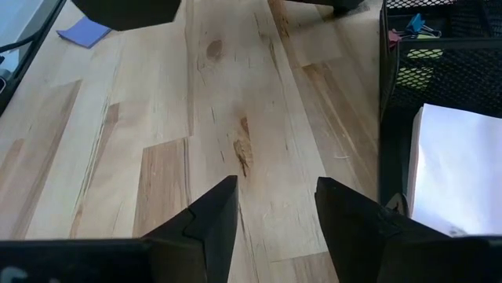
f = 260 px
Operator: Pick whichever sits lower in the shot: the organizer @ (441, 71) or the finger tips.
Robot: In the shot, the finger tips appear lower than the organizer @ (441, 71).
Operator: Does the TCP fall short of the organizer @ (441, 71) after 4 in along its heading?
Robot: no
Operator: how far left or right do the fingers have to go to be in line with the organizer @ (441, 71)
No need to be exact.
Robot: 3 in right, roughly.
